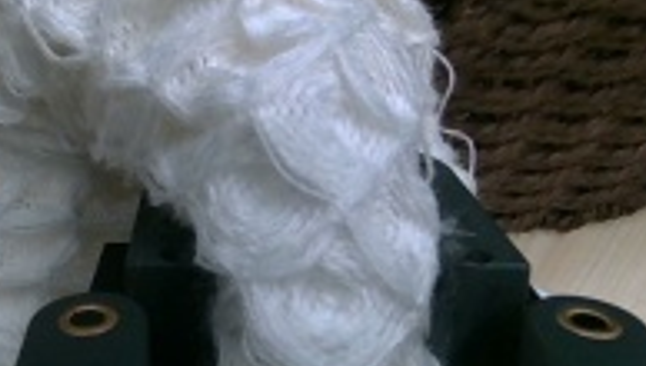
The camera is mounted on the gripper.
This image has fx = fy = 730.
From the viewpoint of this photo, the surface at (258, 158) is 6.8 centimeters away.
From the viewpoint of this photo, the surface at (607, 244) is 25.4 centimeters away.
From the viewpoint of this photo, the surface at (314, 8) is 7.0 centimeters away.
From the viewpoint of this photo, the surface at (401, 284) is 7.2 centimeters away.
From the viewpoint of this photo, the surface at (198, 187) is 7.0 centimeters away.
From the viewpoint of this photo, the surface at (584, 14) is 15.6 centimeters away.
